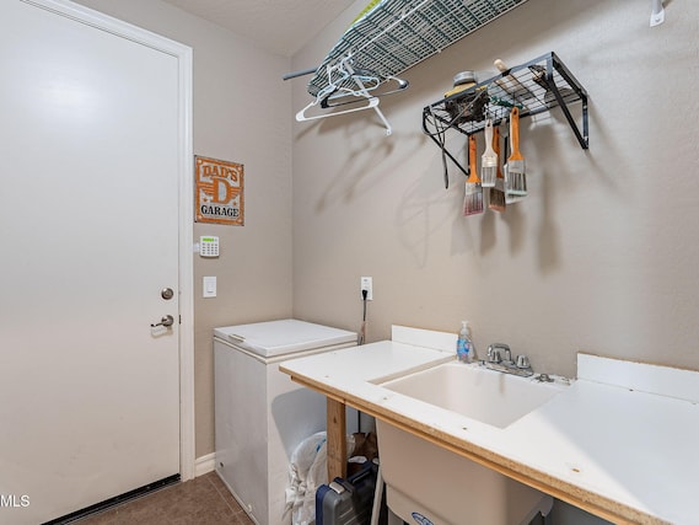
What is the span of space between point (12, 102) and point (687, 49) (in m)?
2.56

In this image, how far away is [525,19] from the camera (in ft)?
4.34

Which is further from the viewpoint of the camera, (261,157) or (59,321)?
(261,157)

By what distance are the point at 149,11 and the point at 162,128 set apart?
0.65m

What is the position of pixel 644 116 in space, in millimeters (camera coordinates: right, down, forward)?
(889, -442, 1079)

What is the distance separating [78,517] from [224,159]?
6.84 feet

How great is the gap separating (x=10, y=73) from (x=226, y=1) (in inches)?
45.2

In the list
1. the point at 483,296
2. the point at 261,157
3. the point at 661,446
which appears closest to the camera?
the point at 661,446

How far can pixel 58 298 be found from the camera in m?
1.62

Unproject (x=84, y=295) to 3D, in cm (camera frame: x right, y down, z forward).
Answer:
(-136, 17, 169)

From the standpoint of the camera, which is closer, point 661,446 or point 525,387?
point 661,446

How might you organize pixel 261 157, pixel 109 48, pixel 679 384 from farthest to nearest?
pixel 261 157, pixel 109 48, pixel 679 384

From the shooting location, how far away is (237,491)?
5.86 feet

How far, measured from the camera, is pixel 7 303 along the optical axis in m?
1.50

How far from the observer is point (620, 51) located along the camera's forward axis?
1117mm

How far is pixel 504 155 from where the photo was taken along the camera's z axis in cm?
138

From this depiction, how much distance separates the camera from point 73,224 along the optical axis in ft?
5.43

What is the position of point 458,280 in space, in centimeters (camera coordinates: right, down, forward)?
(48, 8, 153)

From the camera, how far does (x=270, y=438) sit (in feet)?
5.09

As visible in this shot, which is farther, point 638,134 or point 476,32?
point 476,32

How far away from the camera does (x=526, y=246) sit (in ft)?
4.36

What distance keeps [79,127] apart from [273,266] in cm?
132

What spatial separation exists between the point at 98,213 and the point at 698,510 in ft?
7.46
